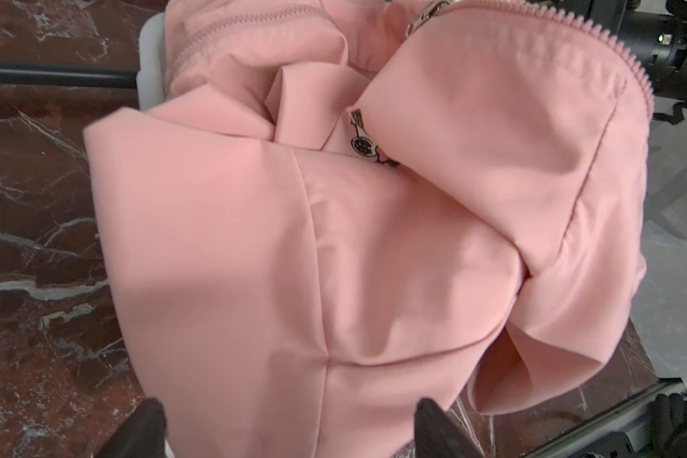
Q1. Quick one: depth of the zip at column 297, row 11 in centimetres? Just the number.
A1. 24.6

Q2. how far left-right is the zip at column 297, row 11 relative to the hand
Measure in centimetres.
A2. right: 0.3

Q3. Wrist camera view: which way, up or down, to aim the gripper at the zip at column 297, row 11?
A3. up

